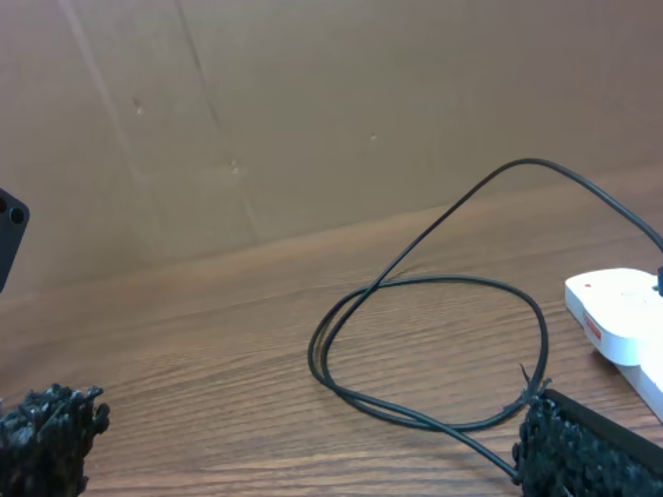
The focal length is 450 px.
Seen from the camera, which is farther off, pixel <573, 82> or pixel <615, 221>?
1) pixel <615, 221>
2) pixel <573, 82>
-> 2)
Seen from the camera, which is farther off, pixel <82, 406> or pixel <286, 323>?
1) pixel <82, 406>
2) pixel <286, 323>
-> 2)
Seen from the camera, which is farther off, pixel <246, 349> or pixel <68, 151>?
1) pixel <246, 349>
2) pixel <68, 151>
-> 2)
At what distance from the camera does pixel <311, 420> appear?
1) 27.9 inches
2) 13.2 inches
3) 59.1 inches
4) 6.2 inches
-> 2)
